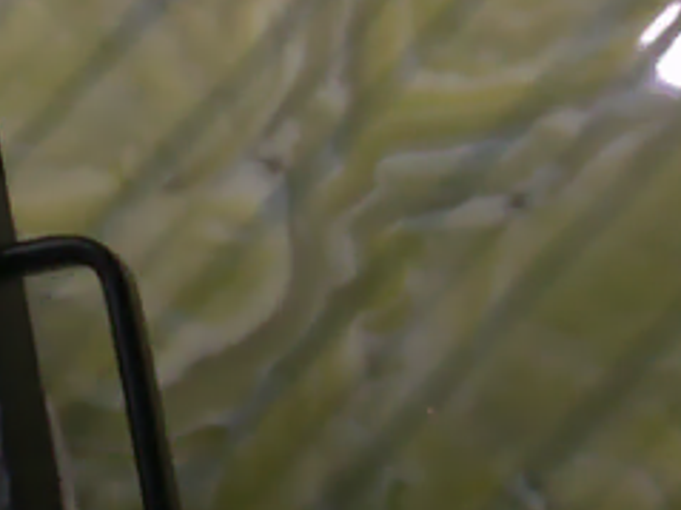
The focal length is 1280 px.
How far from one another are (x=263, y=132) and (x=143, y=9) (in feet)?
0.20

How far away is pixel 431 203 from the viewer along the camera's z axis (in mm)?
425

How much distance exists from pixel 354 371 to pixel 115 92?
12.4cm

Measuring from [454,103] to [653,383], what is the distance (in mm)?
110

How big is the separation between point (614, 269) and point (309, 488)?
0.395ft

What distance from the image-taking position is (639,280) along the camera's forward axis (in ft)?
1.38

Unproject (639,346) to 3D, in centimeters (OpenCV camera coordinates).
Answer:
(9.4, 2.9, 41.7)

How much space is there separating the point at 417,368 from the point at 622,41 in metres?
0.13

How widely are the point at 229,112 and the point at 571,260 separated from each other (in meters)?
0.12

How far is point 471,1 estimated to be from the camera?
1.417 feet

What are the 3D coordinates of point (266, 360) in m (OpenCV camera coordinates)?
(-0.024, 0.035, 0.420)

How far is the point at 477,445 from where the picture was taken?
16.34 inches

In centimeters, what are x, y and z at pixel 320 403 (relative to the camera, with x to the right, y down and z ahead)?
(-0.7, 4.8, 41.8)

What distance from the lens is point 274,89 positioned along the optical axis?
430mm

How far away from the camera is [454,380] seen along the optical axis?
0.42 metres

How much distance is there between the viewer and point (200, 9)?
43.4 centimetres

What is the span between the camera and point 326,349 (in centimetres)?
42.0

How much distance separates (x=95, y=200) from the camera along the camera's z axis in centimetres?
42.7
